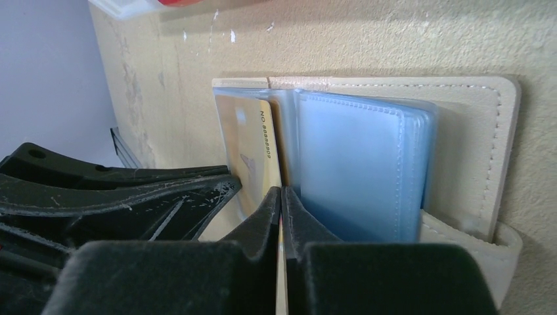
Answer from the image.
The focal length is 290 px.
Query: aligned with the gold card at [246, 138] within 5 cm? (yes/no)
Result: yes
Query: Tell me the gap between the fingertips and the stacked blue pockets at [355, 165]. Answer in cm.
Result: 5.5 cm
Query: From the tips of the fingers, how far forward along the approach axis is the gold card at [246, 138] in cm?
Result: 3.1 cm
